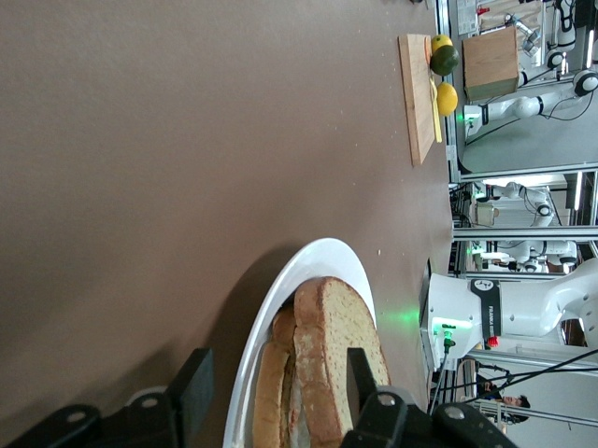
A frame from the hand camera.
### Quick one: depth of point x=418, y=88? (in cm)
71.4 cm

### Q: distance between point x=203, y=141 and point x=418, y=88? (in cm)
64.0 cm

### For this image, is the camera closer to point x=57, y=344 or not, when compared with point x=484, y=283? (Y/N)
Y

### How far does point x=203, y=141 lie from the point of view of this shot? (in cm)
18.9 cm

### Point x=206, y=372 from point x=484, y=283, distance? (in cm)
74.0 cm

